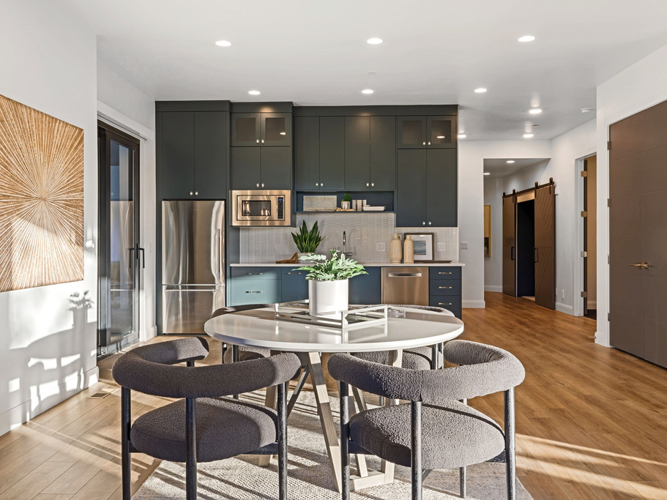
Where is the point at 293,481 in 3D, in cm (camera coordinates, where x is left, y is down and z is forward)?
(18, 102, 221)

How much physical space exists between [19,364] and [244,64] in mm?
3062

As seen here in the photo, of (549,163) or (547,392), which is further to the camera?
(549,163)

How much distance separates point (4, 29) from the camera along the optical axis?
2.82m

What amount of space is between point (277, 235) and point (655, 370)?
4.14m

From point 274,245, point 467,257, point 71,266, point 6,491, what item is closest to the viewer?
point 6,491

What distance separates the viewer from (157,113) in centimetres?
572

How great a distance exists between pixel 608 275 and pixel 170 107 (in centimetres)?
509

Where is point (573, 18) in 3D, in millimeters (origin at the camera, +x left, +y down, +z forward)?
(-1756, -1692, 3658)

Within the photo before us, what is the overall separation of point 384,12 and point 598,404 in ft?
10.1

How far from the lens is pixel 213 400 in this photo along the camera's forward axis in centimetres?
198

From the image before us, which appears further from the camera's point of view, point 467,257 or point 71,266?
point 467,257

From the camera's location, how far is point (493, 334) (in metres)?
5.84

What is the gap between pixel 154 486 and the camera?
217 cm

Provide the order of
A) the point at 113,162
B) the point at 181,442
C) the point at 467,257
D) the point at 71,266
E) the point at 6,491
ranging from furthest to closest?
the point at 467,257
the point at 113,162
the point at 71,266
the point at 6,491
the point at 181,442

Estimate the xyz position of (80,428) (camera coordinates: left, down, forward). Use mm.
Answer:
(1472, 1038, 2887)

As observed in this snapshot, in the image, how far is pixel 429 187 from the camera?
6.08 meters

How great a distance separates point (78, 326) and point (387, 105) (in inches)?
162

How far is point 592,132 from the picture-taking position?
6715mm

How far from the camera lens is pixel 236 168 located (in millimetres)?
5828

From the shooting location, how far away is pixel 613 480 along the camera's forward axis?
7.36ft

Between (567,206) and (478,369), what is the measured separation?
269 inches

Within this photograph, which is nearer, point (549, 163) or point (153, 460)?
point (153, 460)
